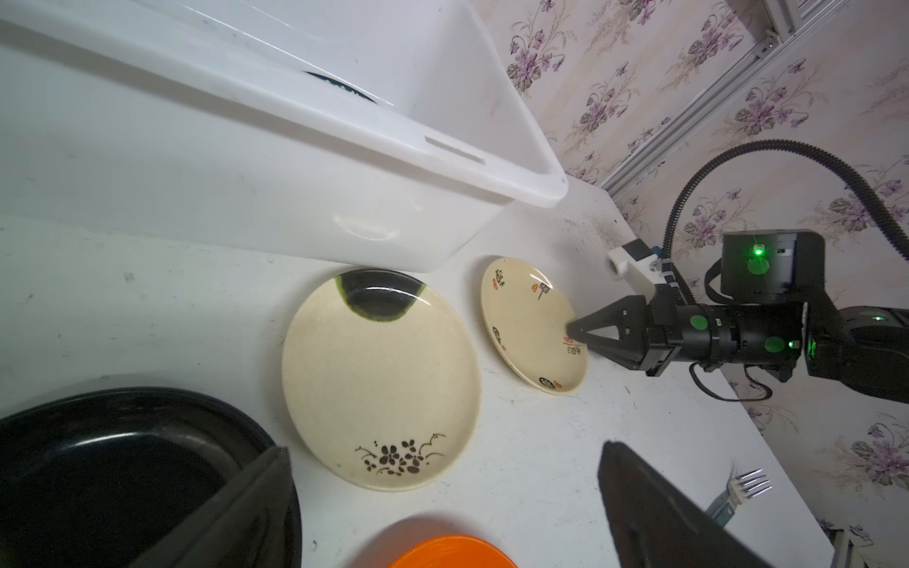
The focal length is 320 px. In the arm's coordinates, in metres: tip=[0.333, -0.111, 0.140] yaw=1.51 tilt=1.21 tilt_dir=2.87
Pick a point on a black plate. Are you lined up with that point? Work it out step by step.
Black plate: at (98, 467)
Going straight down, the gripper lands at: (333, 513)
Gap right in the picture ~ -0.108 m
Gap up in the picture ~ 0.009 m
Picture right, in the arm's axes = (cos(yaw), sin(yaw)) = (cos(1.51), sin(1.51)) = (0.061, 0.998)
Picture up, in the arm's axes = (-sin(yaw), cos(yaw)) = (-0.998, 0.061)
Move = gap right * picture right + gap up * picture up = -0.108 * (0.061, 0.998) + 0.009 * (-0.998, 0.061) = (-0.016, -0.107) m
New position = tip + move = (0.333, -0.111) + (-0.016, -0.107) = (0.317, -0.218) m
Length of the move = sqrt((-0.016)**2 + (-0.107)**2) = 0.108 m
Lined up (within 0.02 m)? 0.108 >= 0.02, so no
